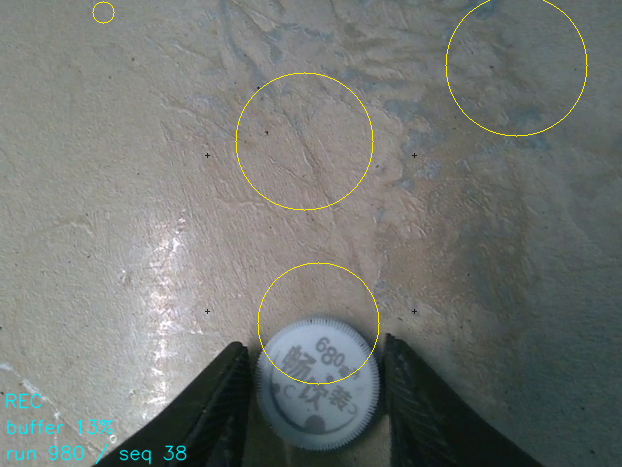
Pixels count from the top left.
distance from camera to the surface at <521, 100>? 11.4cm
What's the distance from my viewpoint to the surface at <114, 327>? 10.2cm
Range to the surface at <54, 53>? 12.3cm
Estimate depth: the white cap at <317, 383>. 8.9cm
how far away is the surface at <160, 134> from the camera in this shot 11.5cm
